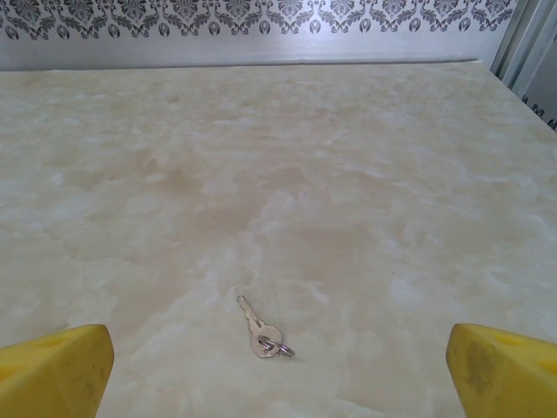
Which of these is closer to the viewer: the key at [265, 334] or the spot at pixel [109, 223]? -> key at [265, 334]
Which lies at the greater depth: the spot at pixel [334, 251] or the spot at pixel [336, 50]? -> spot at pixel [336, 50]
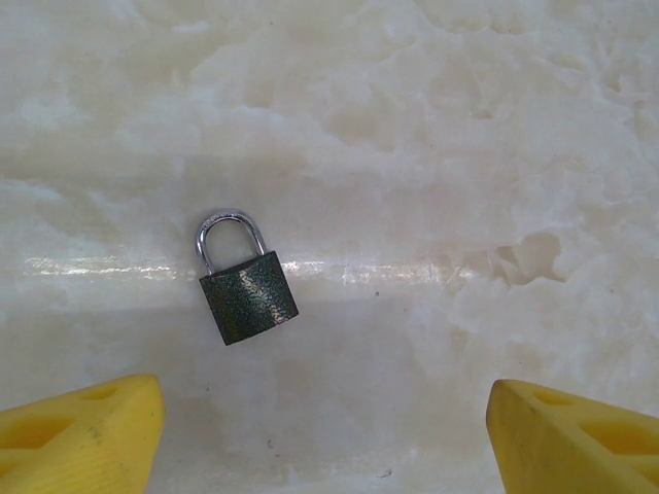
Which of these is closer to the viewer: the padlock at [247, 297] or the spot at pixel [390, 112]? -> padlock at [247, 297]
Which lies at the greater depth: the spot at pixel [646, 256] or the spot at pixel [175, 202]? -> spot at pixel [646, 256]
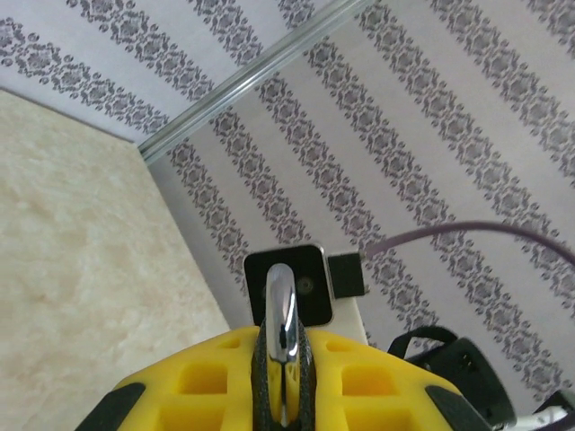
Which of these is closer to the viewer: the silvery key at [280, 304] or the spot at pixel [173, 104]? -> silvery key at [280, 304]
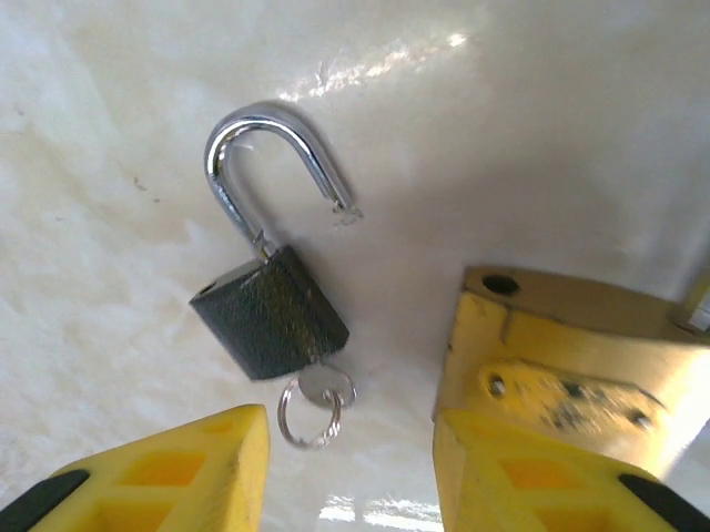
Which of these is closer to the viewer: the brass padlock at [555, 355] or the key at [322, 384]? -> brass padlock
